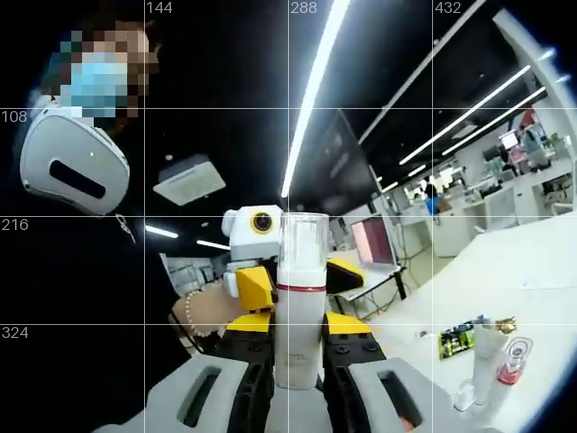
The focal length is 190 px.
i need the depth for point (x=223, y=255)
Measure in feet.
19.5
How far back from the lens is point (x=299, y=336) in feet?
0.3
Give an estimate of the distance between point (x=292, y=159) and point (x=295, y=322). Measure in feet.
10.9
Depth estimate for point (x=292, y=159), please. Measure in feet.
10.5
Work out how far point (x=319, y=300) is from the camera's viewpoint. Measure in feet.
0.3
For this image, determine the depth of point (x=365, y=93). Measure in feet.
7.6
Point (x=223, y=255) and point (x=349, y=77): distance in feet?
19.5
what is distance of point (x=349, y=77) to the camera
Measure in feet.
6.4
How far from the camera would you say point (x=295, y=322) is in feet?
0.3
